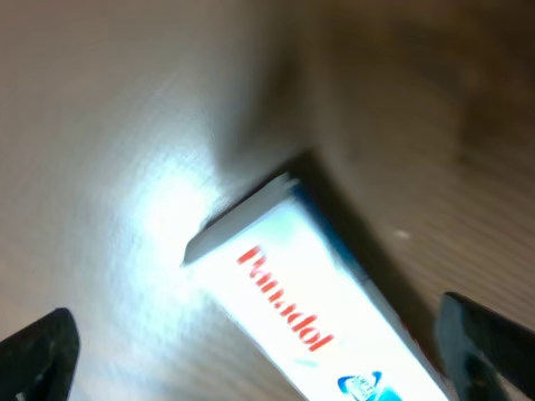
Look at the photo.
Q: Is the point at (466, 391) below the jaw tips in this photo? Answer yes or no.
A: yes
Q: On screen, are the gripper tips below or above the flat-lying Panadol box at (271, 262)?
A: below
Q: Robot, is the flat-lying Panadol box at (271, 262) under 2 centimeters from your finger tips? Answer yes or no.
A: no
